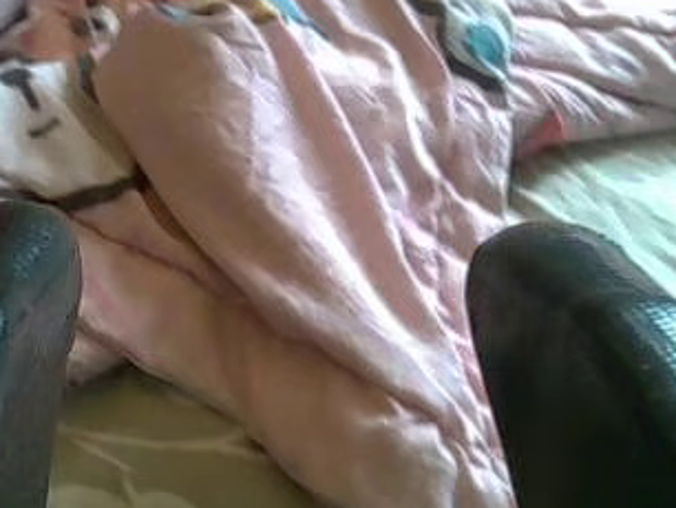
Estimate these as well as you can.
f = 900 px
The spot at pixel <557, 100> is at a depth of 56 centimetres.
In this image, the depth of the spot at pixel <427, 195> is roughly 47 centimetres.
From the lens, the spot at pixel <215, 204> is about 39 centimetres away.
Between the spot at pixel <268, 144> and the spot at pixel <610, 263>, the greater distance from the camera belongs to the spot at pixel <268, 144>.
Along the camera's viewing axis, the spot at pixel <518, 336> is 9 centimetres out.
